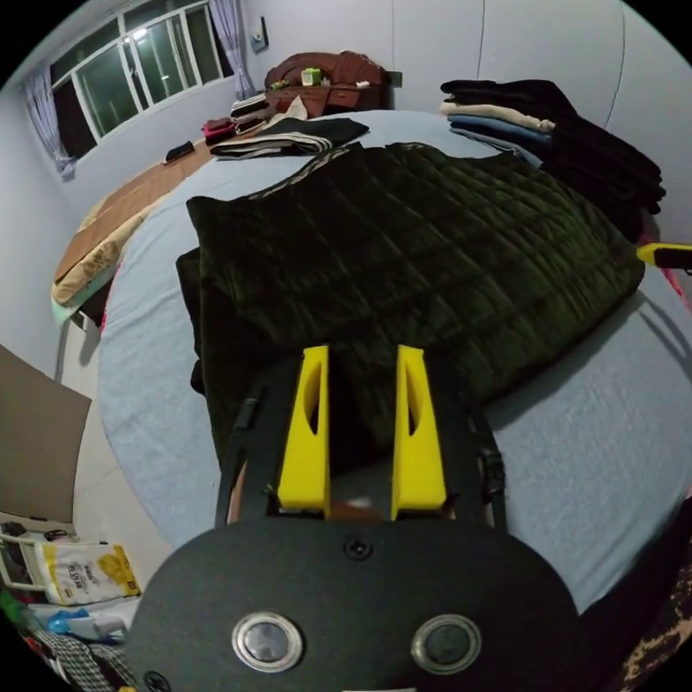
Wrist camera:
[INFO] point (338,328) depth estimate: 21 centimetres
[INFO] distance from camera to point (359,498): 18 centimetres
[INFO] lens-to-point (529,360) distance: 18 centimetres
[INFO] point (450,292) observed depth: 21 centimetres
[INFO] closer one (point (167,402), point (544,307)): point (544,307)
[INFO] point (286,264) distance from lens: 26 centimetres
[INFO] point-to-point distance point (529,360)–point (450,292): 9 centimetres
